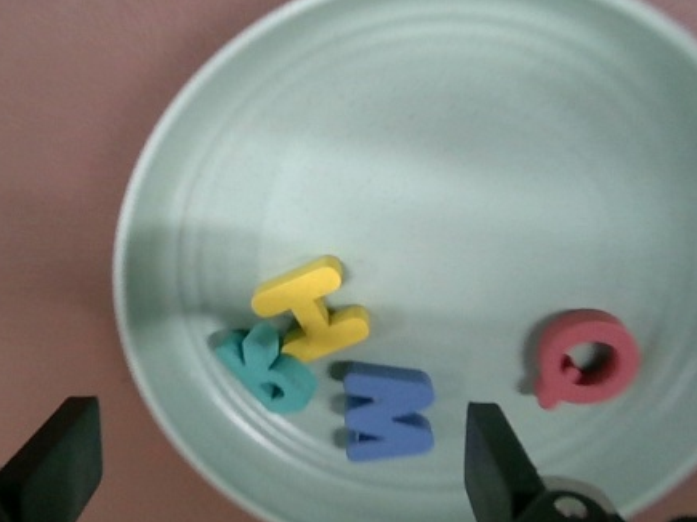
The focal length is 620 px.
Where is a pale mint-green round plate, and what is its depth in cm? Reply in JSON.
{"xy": [513, 148], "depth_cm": 19.4}
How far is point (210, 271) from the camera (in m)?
0.209
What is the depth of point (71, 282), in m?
0.220
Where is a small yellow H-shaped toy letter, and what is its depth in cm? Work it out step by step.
Position in the image: (295, 292)
Edge pixels: (293, 271), (329, 353)
Size in pixels = √((329 − 293)² + (353 − 271)²) = 90 px
True size ≈ 3.1 cm
Depth = focal length × true size ÷ size in pixels = 620 × 3.1 ÷ 90 = 21.4 cm
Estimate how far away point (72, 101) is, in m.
0.198
